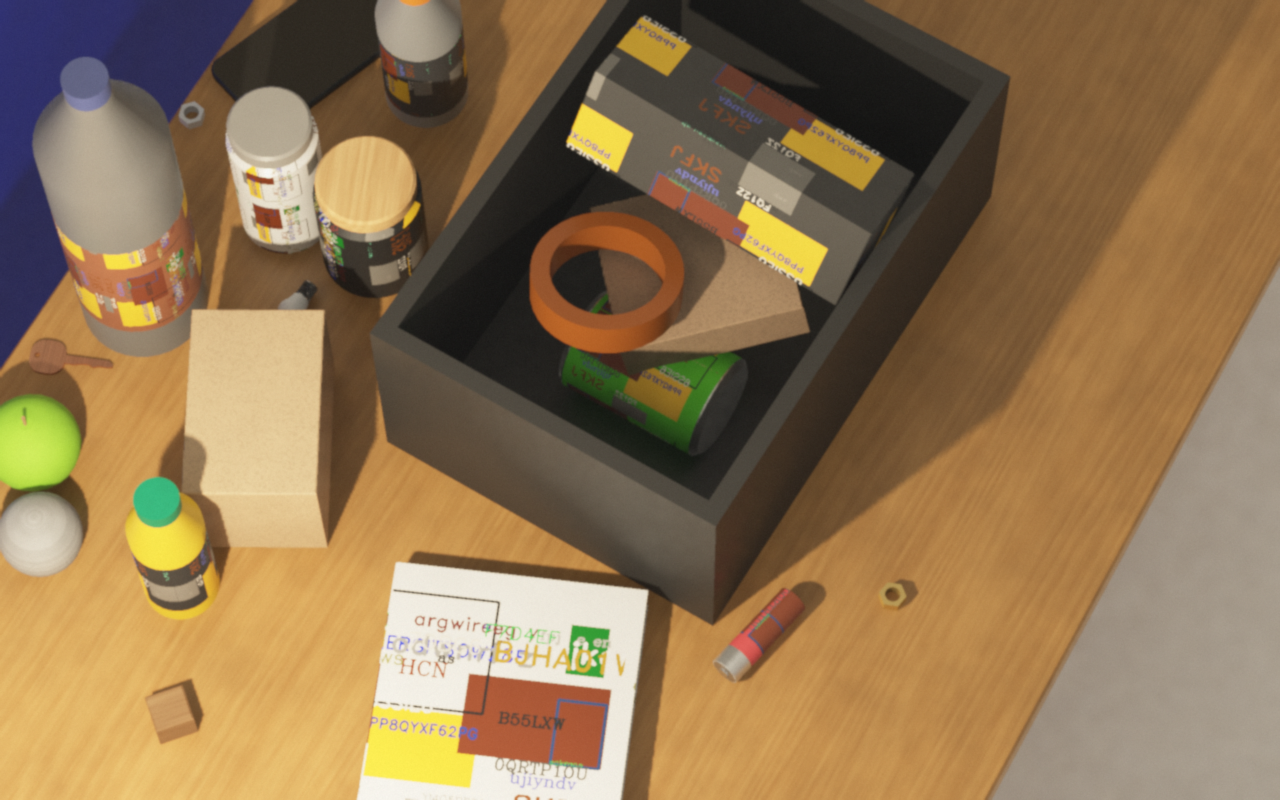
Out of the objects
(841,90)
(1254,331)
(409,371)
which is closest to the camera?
(409,371)

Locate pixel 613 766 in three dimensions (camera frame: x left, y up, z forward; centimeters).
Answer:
(1.7, -23.9, 251.2)

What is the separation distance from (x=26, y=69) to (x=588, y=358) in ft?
2.158

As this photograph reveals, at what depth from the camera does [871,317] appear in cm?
254.4

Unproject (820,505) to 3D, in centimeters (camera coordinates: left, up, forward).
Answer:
(-12.2, -7.2, 261.7)

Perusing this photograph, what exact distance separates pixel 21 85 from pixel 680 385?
0.720 m

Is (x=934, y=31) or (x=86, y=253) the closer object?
(x=86, y=253)

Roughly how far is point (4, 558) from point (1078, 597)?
723mm

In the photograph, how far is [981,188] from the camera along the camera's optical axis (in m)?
2.668

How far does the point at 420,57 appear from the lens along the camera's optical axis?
2652 mm

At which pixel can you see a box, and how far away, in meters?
(738, 159), 2.494 meters

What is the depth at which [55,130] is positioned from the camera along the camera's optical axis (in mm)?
2441

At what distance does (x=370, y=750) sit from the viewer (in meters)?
2.518

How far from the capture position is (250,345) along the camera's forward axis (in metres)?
2.570

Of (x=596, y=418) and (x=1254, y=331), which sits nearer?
(x=596, y=418)

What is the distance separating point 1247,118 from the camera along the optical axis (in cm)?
274.1

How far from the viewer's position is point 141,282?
256.8 cm

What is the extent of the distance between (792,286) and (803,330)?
0.039 m

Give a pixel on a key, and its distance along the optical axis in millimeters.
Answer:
(58, 358), 2664 millimeters
